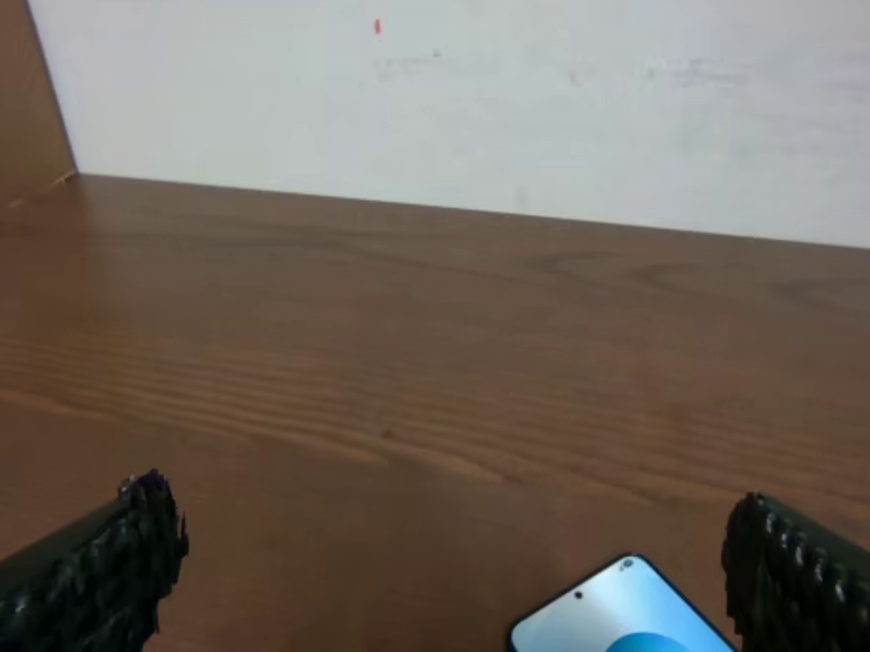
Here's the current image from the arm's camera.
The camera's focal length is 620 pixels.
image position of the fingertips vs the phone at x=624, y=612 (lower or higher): higher
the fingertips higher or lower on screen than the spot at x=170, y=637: higher
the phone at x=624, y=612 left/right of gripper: right
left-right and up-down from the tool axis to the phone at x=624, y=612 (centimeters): right: 7.0, down: 14.8
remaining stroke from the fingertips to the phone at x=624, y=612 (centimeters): 9.9
